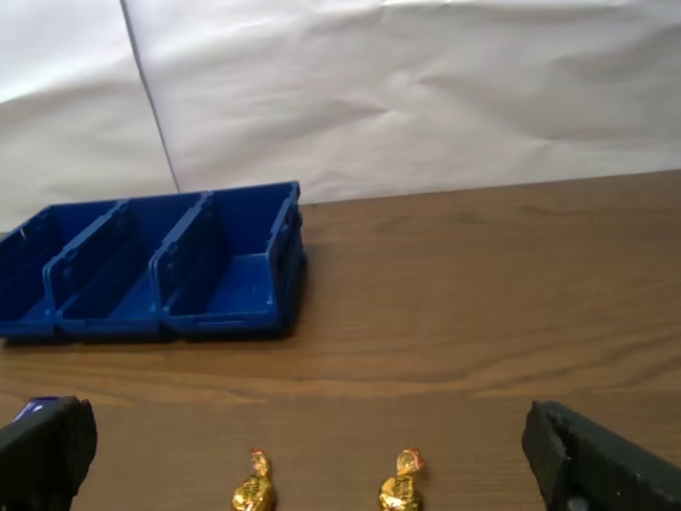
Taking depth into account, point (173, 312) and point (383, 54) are 35.8 centimeters apart.
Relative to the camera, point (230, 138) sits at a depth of 57.4 centimeters.
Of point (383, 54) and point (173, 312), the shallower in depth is point (173, 312).
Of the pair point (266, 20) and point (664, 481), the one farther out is point (266, 20).
